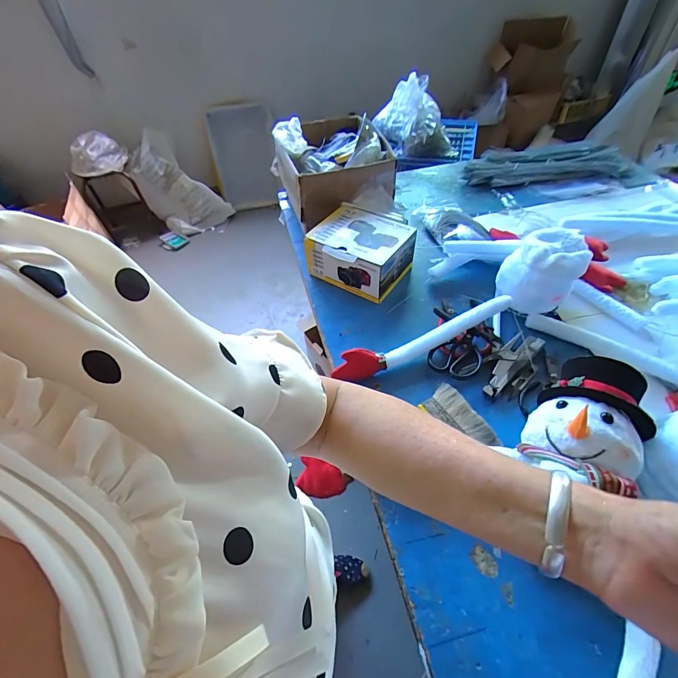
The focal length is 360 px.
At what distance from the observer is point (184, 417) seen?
18.3cm

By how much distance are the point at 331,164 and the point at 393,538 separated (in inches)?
38.89

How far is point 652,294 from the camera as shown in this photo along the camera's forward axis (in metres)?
0.841

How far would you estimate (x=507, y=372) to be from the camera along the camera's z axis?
0.720m

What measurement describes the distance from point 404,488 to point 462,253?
2.539 feet

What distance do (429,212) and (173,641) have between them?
113.2cm

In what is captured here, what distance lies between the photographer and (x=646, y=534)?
0.575ft

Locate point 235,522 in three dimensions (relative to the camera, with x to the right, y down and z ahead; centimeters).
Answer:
(-5.5, 9.8, 19.4)

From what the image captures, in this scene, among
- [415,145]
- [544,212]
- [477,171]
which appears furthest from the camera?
[415,145]

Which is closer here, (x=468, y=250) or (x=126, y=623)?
(x=126, y=623)

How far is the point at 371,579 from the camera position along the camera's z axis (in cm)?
114.5

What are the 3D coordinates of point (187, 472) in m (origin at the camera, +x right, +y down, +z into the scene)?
(-0.080, 0.070, 0.192)

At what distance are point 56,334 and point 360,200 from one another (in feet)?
3.101

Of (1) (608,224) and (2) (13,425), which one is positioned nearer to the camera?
(2) (13,425)

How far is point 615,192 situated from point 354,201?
0.825 m

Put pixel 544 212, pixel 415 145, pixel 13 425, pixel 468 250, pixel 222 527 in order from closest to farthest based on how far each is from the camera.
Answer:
pixel 13 425 → pixel 222 527 → pixel 468 250 → pixel 544 212 → pixel 415 145

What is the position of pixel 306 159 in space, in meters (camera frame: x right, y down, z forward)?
(-0.100, -0.553, 1.122)

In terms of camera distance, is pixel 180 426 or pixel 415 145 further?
pixel 415 145

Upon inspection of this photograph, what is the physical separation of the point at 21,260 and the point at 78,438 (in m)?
0.078

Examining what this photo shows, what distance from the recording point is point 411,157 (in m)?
1.539

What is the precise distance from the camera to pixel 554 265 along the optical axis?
2.359 ft

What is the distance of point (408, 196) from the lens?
49.33 inches

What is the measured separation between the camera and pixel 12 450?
0.142 metres
